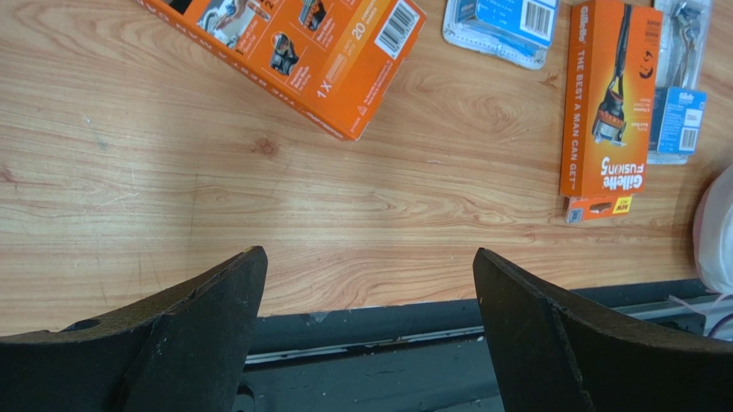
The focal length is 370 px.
<question>At what distance from the camera does the white dish at pixel (x=716, y=223) appear?
A. 9.5cm
B. 20.2cm
C. 91.1cm
D. 42.9cm</question>
<answer>D</answer>
<question>The spot at (x=642, y=82) — depth?
A. 131.3cm
B. 251.6cm
C. 68.5cm
D. 35.7cm</question>
<answer>D</answer>
<question>Where along the depth axis is the spot at (x=505, y=301), counting from the camera?
A. 19.9cm
B. 11.4cm</question>
<answer>B</answer>
<question>Where along the depth axis is the spot at (x=692, y=232), counting from the camera?
A. 48.4cm
B. 25.7cm</question>
<answer>A</answer>
